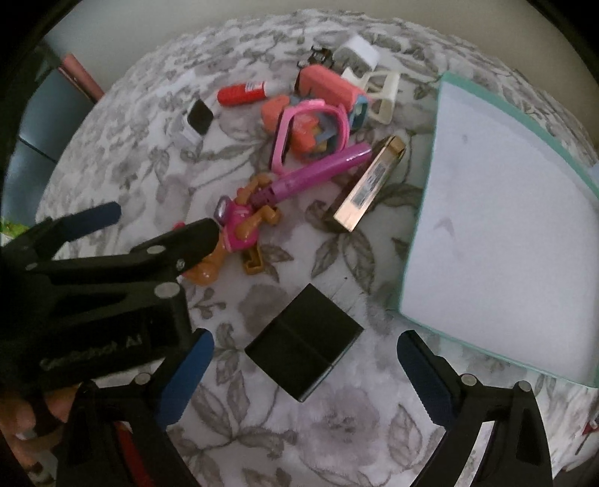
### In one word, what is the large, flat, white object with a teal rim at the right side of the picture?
Tray

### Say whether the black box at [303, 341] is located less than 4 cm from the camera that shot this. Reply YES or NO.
NO.

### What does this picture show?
Black gripper jaws reach over a floral cloth holding small toys, a purple pen, a gold box, a black square object and a teal-rimmed white tray.

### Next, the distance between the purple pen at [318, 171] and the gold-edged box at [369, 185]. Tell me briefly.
Around 3.1 cm, point to point.

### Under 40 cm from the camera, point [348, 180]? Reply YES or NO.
YES.

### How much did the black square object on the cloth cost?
Can't tell from the photo

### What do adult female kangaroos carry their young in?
A pouch

